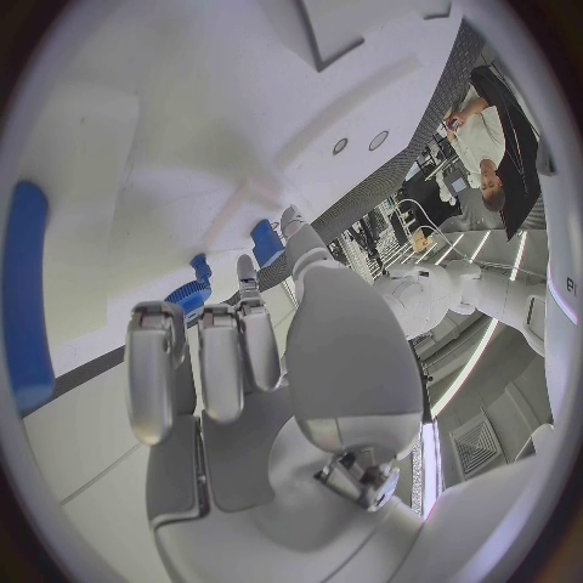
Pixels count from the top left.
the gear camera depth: 0.149 m
